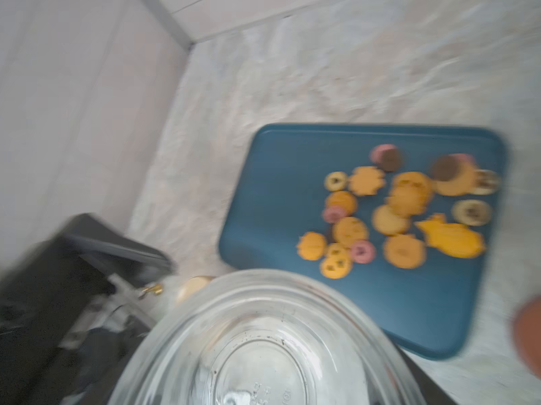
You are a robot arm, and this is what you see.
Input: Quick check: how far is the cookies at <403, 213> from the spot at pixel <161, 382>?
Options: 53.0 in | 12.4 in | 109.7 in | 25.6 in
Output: 12.4 in
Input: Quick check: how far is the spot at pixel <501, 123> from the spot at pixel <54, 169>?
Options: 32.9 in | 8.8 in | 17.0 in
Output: 32.9 in
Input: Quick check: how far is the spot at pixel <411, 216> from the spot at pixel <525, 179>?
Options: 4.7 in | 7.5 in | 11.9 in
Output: 4.7 in
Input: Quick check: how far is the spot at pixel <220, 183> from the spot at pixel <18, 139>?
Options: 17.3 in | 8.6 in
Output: 17.3 in
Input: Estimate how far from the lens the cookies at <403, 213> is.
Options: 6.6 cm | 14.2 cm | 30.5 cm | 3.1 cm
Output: 30.5 cm
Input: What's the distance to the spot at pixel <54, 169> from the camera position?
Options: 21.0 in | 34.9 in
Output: 21.0 in
